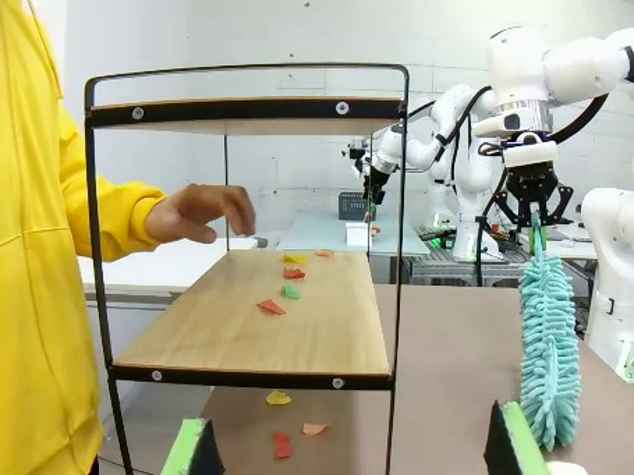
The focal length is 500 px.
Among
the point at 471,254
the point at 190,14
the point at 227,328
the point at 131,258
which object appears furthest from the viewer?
the point at 190,14

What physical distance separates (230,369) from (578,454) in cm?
39.7

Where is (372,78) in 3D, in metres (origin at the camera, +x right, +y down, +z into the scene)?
(0.393, -1.142, 3.470)

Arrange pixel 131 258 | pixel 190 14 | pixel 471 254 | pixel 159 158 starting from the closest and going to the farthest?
pixel 131 258
pixel 471 254
pixel 159 158
pixel 190 14

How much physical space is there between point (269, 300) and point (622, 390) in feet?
1.701

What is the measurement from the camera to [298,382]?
32.9 cm

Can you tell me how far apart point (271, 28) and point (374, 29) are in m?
0.735

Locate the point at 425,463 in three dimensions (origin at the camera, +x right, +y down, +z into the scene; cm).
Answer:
(11.1, 22.8, 46.7)

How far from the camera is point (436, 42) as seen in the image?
3.428 meters

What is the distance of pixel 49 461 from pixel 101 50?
2008 mm

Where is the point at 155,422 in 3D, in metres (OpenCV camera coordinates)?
(-0.649, 0.726, 1.834)

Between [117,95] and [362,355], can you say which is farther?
[117,95]

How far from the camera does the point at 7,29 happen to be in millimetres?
436

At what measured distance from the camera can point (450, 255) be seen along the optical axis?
2.122 m

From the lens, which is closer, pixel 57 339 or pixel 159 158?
pixel 57 339

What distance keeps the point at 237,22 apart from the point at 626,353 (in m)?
3.334

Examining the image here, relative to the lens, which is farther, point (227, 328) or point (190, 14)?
point (190, 14)

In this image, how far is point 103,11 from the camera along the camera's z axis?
2.003 m

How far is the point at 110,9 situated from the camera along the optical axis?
6.782 feet

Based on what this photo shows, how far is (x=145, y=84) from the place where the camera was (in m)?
2.543

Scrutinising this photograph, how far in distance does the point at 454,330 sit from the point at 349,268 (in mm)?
334

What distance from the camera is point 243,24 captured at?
341.3 cm

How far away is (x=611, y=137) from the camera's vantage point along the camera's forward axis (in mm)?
3484
